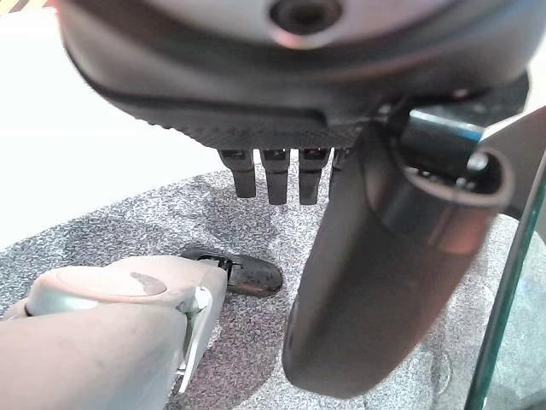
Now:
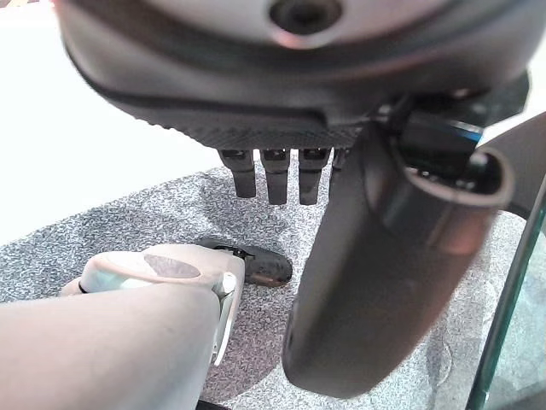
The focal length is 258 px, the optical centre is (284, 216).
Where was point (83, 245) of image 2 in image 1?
[63, 257]
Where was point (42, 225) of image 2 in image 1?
[22, 237]
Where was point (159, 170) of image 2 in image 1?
[142, 178]
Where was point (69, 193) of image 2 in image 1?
[49, 204]
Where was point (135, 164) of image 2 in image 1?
[117, 173]
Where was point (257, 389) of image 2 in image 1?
[247, 405]
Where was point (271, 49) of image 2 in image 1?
on the gripper
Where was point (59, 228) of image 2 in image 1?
[38, 240]
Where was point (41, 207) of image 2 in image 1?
[20, 218]
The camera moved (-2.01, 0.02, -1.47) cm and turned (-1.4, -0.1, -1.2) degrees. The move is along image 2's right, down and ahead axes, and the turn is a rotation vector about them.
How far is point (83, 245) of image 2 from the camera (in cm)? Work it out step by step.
Match in image 1: (63, 257)
Lens distortion: small
Without the rotation = (63, 257) rotated by (1.4, 0.1, 1.2) degrees = (64, 246)
Disparity in x = 64 - 83 = -19 px
Pixels from centre = 64 - 284 = -220 px
Depth = (focal length · move right - pixels from centre · move ahead) / disparity = (258 · (-2.01) - (-220) · (-1.47)) / (-19) = (-518.58 - 323.4) / (-19) = -841.98 / (-19) = 44.3 cm
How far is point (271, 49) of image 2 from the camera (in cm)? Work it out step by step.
Match in image 1: it moves with the camera, so can't triangulate
Estimated depth ≈ 4.6 cm
